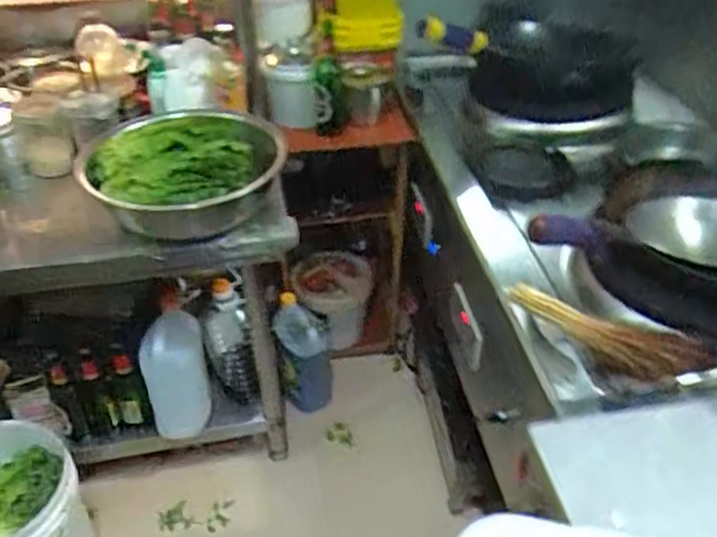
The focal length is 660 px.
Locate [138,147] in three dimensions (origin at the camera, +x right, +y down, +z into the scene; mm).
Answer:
(-399, -221, 1210)

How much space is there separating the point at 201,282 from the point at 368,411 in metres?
0.62

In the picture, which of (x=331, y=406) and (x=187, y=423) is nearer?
(x=187, y=423)

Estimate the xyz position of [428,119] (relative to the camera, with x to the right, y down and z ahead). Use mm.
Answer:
(163, -346, 1546)

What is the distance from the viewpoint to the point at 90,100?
1.39 metres

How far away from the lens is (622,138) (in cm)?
137.5

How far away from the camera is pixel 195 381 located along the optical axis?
1.54 metres

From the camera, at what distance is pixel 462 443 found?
1736 mm

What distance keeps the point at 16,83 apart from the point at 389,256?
3.330 ft

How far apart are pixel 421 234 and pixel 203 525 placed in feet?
3.08

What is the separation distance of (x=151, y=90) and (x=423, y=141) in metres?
0.65

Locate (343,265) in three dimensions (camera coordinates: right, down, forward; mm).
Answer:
(-43, -8, 1910)

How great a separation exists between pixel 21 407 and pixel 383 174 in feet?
3.34

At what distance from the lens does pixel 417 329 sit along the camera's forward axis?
197.8 cm

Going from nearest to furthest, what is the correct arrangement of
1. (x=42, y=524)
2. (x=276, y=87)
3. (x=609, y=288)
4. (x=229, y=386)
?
(x=609, y=288)
(x=42, y=524)
(x=276, y=87)
(x=229, y=386)

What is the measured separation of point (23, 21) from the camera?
1.45m

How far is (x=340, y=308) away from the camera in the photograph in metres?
1.86

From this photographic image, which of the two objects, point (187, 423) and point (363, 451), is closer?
point (187, 423)

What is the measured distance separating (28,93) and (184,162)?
416 millimetres

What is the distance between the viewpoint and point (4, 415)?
1.44 m

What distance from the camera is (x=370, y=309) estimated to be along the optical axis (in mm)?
1937

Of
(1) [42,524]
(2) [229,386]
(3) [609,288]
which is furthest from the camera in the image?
(2) [229,386]

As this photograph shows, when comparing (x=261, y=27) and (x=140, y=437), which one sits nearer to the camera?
(x=261, y=27)
